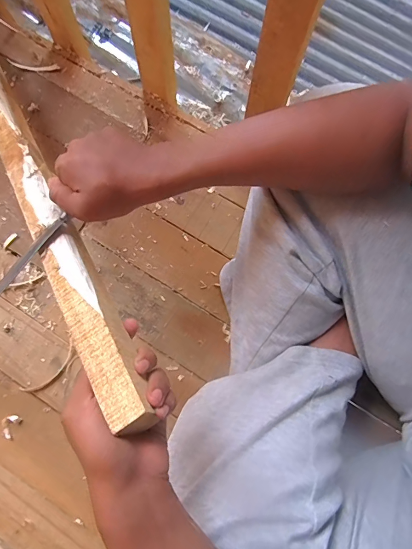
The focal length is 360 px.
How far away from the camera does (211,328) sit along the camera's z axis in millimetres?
544

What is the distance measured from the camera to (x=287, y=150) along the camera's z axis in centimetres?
33.7

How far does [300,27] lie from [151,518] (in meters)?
0.47

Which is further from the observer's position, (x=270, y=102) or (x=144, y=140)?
(x=144, y=140)

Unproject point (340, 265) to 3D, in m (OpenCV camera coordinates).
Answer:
(0.145, -0.010, 0.392)

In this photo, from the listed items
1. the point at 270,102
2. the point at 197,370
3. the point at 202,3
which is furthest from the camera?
the point at 202,3

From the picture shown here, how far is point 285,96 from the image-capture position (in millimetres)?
460

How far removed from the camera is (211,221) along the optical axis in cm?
58.1

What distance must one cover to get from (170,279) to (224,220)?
13.2 centimetres

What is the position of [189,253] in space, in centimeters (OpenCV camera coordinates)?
(-2.8, -3.6, 56.9)

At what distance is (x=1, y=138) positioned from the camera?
1.358 ft

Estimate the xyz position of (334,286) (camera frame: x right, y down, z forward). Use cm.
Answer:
(13.9, 1.2, 39.6)

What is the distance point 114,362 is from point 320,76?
4.474 feet

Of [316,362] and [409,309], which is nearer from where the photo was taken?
[409,309]

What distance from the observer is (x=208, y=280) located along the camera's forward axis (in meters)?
0.56

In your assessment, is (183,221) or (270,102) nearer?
(270,102)

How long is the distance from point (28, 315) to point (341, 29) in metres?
1.47

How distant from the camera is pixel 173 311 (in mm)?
550

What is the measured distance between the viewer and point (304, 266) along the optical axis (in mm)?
388

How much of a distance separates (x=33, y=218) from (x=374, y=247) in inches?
13.93

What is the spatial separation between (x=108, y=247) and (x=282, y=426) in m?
0.36

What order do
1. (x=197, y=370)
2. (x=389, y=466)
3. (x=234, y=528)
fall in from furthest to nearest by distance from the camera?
(x=197, y=370), (x=389, y=466), (x=234, y=528)

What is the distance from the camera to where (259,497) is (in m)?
0.34
